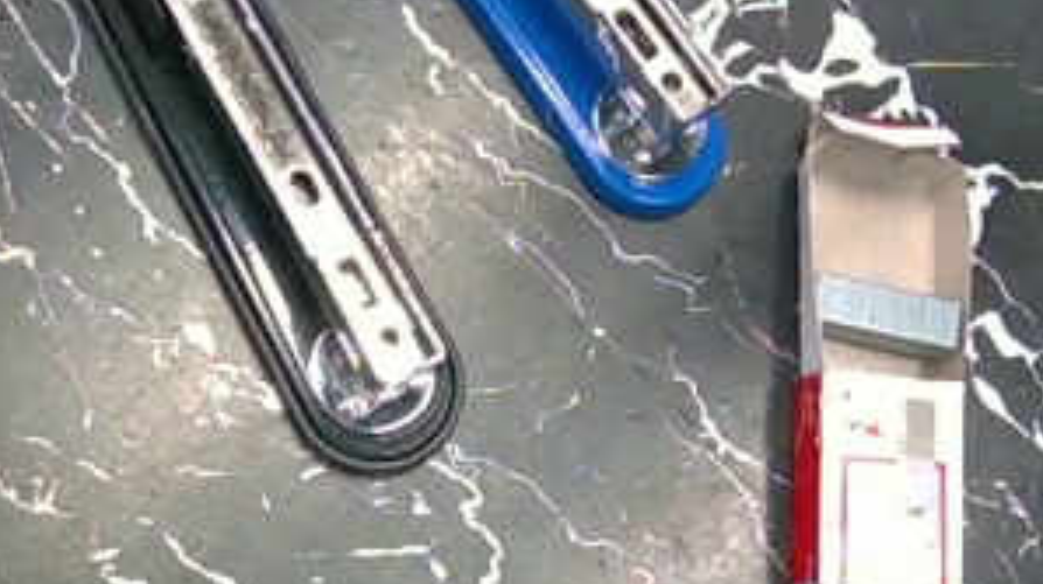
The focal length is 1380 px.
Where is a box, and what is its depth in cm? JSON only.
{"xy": [880, 393], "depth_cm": 32.5}
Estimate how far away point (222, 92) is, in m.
0.29
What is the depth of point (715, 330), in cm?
33.8
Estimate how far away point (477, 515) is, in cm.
32.4
